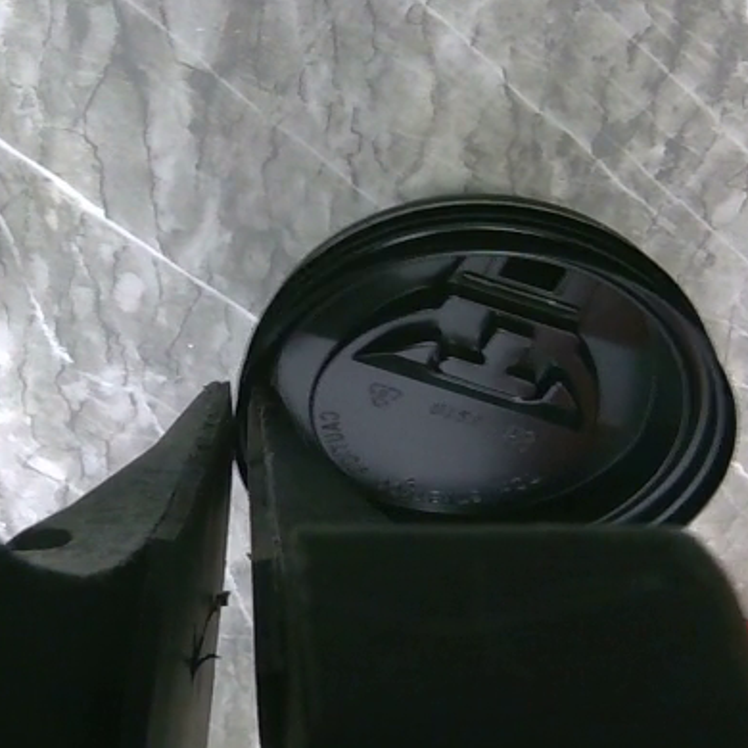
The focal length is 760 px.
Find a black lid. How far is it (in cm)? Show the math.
Location: (488, 357)
Opposite edges: (248, 359), (716, 359)
Size in the image = 716 - 248 = 468 px
True size: about 8.9 cm
Distance from the camera = focal length * true size / size in the image = 760 * 8.9 / 468 = 14.5 cm
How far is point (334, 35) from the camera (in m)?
0.142
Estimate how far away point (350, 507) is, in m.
0.087
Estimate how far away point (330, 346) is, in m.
0.148
